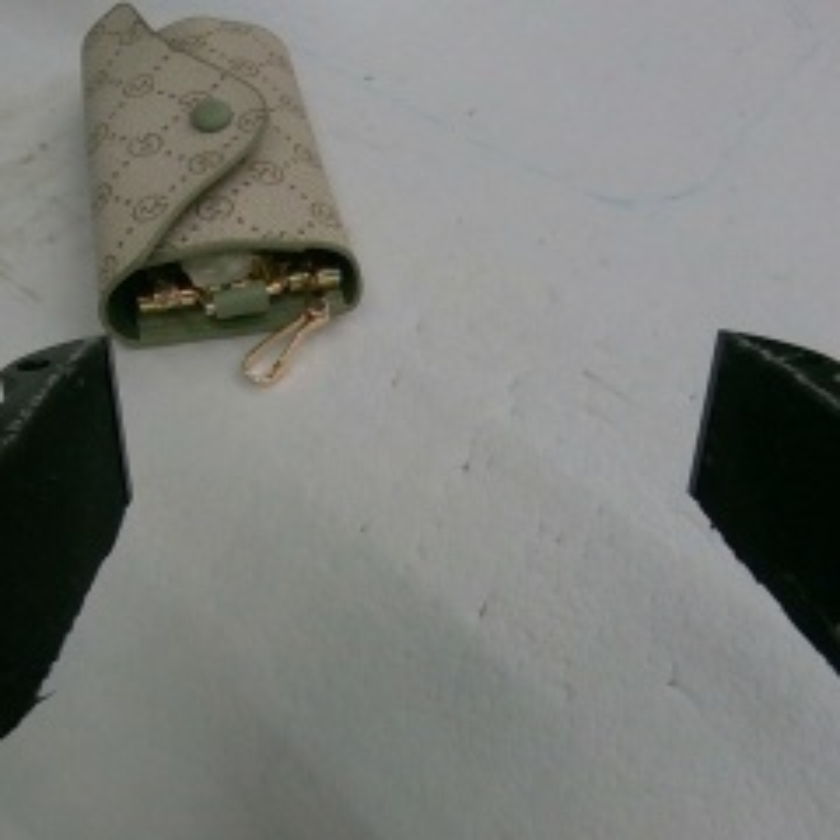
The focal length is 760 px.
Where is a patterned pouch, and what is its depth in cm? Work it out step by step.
Pixel: (222, 243)
Edges: (91, 203), (328, 181)
Span in pixels = √((328 - 91)² + (203 - 181)²) = 238 px
True span ≈ 5.8 cm
Distance from the camera = focal length · true span / span in pixels = 760 · 5.8 / 238 = 18.5 cm
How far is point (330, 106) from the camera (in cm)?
24.7
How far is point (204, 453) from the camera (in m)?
0.166
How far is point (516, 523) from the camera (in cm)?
16.2
